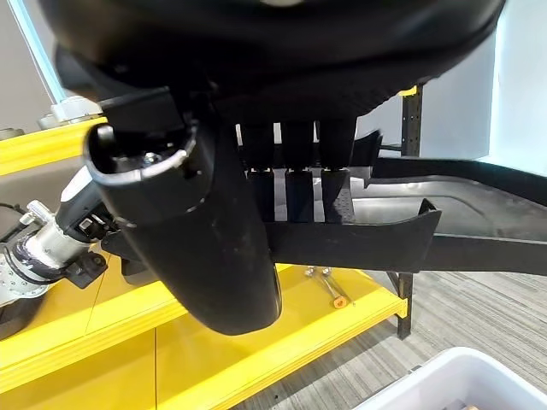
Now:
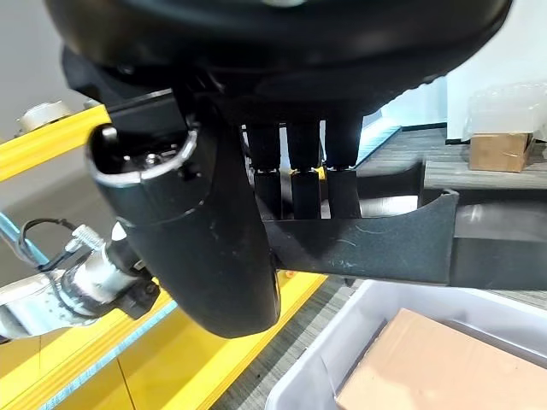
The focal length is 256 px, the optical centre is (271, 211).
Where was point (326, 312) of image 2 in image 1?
[365, 357]
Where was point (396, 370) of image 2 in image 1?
out of view
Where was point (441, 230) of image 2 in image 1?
moved
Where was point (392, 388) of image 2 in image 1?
out of view
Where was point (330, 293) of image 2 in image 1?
[376, 339]
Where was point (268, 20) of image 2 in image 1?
on the gripper
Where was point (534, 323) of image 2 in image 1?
out of view
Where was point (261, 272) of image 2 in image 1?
on the gripper
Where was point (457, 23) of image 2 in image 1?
on the gripper
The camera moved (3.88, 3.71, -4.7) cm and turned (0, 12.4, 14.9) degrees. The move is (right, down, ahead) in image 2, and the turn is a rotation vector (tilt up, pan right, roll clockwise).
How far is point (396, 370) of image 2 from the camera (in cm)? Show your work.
Same point in image 1: out of view, so can't triangulate
Depth by eye: about 49.4 cm
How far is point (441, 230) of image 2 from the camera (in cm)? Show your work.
Same point in image 1: it moved, so can't triangulate
Depth by eye: about 8.4 cm
